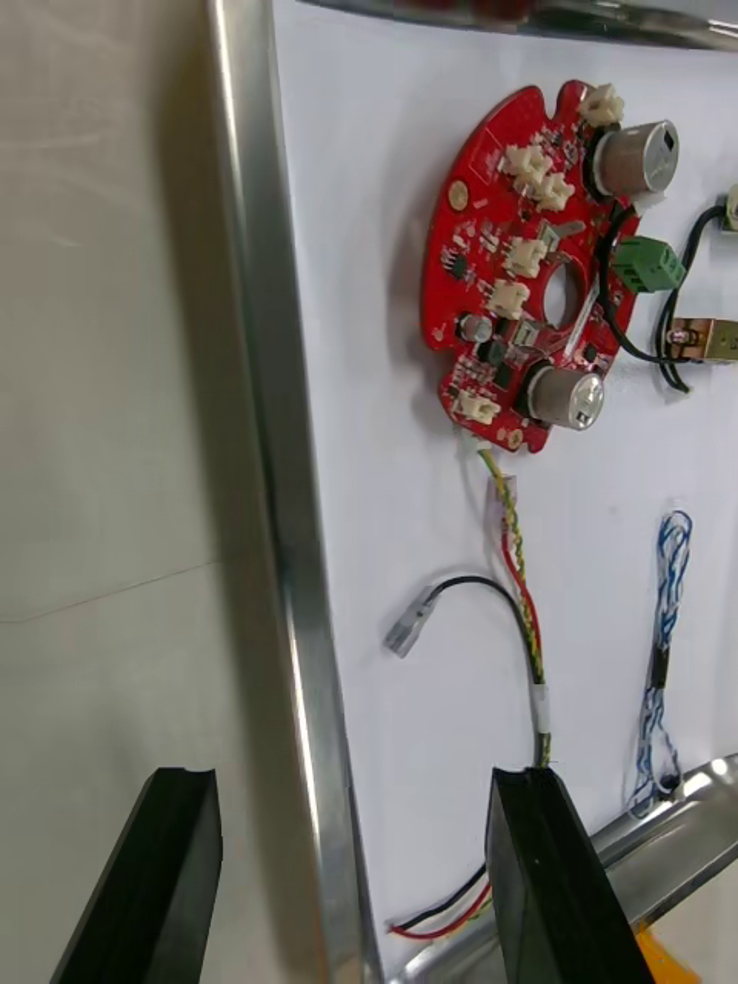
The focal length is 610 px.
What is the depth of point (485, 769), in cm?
22.1
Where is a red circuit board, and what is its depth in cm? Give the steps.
Position in the image: (472, 226)
Edges: (510, 97), (525, 445)
Apparent size = sqrt((525 - 510)^2 + (445 - 97)^2) = 348 px
True size ≈ 9.4 cm
Distance from the camera = focal length * true size / apparent size = 610 * 9.4 / 348 = 16.5 cm
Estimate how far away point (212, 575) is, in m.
0.151
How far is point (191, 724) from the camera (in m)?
0.158
